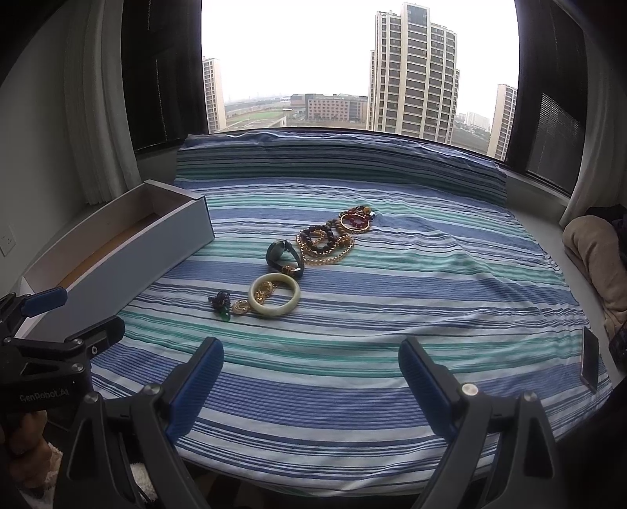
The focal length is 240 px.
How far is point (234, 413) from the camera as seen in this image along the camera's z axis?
226 millimetres

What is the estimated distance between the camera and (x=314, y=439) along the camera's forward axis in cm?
20.7

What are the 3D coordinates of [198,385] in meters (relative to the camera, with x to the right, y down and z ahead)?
(-0.047, 0.048, 0.084)

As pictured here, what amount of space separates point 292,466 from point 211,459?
0.286ft

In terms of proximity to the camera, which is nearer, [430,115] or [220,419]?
[220,419]

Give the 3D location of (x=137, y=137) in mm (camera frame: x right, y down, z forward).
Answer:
(-815, -619, 783)

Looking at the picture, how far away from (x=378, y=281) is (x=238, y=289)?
0.22m

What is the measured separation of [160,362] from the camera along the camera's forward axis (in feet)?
0.87

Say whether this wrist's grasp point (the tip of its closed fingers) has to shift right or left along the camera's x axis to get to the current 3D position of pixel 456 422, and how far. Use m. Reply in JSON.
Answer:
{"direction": "right", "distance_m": 0.048}

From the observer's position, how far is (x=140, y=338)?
11.30 inches

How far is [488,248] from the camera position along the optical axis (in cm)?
44.9

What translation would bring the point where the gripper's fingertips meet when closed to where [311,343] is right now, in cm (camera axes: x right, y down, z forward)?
(0.0, 5.7, 16.8)

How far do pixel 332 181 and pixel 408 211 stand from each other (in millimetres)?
252

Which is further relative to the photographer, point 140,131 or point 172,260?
point 140,131

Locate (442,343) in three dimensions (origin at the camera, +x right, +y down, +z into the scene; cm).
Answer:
(18.2, 10.3, 28.8)

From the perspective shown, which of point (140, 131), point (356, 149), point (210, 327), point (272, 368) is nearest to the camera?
point (272, 368)

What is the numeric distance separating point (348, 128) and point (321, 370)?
0.82 meters

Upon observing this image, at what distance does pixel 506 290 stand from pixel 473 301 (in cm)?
10.0

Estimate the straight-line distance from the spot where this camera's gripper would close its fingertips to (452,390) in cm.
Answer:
7.9

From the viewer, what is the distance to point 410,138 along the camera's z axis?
0.70 meters

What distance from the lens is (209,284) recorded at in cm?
37.5

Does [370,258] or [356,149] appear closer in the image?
[370,258]

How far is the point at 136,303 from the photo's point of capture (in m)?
0.34

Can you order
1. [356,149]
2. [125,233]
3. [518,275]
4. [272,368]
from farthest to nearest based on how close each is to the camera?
1. [356,149]
2. [125,233]
3. [518,275]
4. [272,368]

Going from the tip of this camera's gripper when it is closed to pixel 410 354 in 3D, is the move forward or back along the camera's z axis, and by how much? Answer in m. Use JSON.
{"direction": "back", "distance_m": 0.029}

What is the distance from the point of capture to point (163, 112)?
28.17 inches

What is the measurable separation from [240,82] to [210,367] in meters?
0.99
